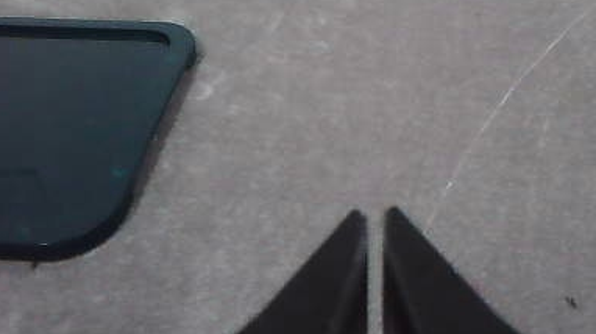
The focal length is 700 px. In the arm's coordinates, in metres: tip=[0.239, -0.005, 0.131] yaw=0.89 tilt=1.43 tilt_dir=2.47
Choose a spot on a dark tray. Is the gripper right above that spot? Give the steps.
Dark tray: at (2, 144)
Where the gripper would land: below the image
Error right in the image ≈ -0.163 m
Error up in the image ≈ 0.157 m
Image right, in the arm's axes = (cos(yaw), sin(yaw)) = (cos(0.89), sin(0.89)) = (0.629, 0.777)
Image up, in the arm's axes = (-sin(yaw), cos(yaw)) = (-0.777, 0.629)
Move = error right × image right + error up × image up = -0.163 × (0.629, 0.777) + 0.157 × (-0.777, 0.629) = (-0.225, -0.028) m
Goal = tip + move = (0.239, -0.005) + (-0.225, -0.028) = (0.014, -0.033) m
Distance to move = √((-0.225)² + (-0.028)²) = 0.227 m
Lined up (within 0.02 m)? 0.227 ≥ 0.02, so no
